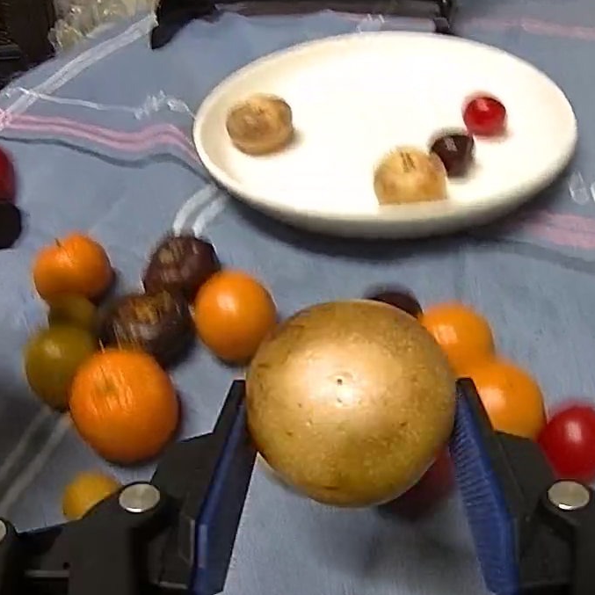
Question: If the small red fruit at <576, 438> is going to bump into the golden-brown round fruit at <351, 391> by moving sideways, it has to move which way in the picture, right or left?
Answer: Left

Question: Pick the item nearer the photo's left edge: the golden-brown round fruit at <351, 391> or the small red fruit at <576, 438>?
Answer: The golden-brown round fruit

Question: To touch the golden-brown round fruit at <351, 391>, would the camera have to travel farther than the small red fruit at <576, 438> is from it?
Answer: No

